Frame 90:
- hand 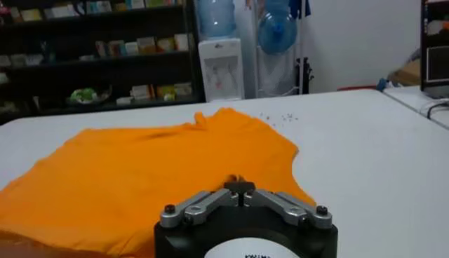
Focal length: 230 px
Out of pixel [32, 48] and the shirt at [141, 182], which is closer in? The shirt at [141, 182].
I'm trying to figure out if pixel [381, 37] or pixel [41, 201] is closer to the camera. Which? Pixel [41, 201].
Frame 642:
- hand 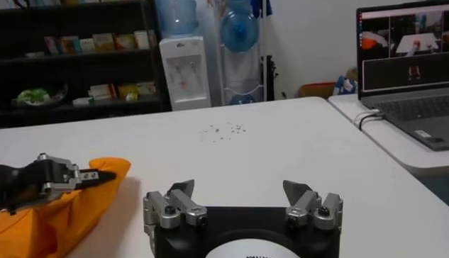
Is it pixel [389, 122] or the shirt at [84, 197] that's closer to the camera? The shirt at [84, 197].
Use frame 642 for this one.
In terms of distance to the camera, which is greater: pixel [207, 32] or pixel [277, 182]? Pixel [207, 32].
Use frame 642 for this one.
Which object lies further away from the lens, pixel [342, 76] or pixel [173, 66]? Pixel [342, 76].
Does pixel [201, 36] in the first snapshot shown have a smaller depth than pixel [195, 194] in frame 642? No.
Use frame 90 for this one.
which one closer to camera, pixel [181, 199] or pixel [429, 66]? Pixel [181, 199].
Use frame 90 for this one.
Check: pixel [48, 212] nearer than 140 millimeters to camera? No.
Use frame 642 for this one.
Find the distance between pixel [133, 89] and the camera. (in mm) 1936 millimeters.
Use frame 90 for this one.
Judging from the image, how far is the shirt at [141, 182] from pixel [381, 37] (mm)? 2219 millimeters.
